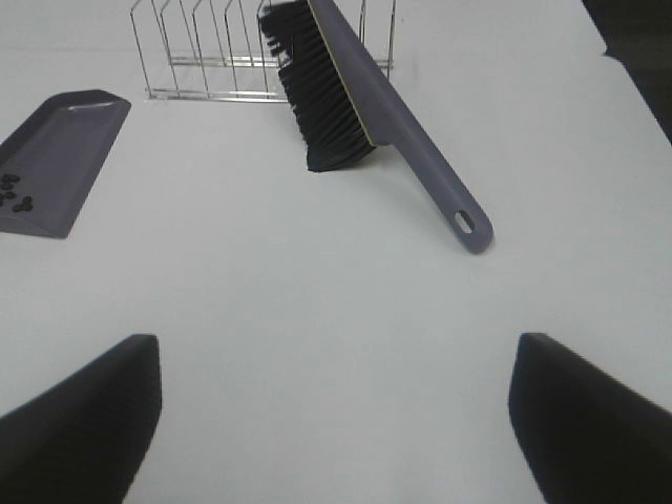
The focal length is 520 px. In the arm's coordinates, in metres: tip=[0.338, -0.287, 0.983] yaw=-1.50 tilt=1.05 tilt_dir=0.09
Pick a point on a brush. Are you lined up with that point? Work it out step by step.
Brush: at (368, 100)
Spot straight below the gripper: below the image
Gap right in the image ≈ 0.031 m
Gap up in the image ≈ 0.356 m
Image right, in the arm's axes = (cos(yaw), sin(yaw)) = (cos(-1.50), sin(-1.50)) = (0.071, -0.997)
Image up, in the arm's axes = (-sin(yaw), cos(yaw)) = (0.997, 0.071)
Move = gap right * image right + gap up * image up = 0.031 * (0.071, -0.997) + 0.356 * (0.997, 0.071) = (0.357, -0.006) m
Goal = tip + move = (0.338, -0.287) + (0.357, -0.006) = (0.695, -0.293) m
Distance to move = sqrt(0.357^2 + (-0.006)^2) = 0.357 m
Lined up (within 0.02 m)? 0.357 >= 0.02, so no
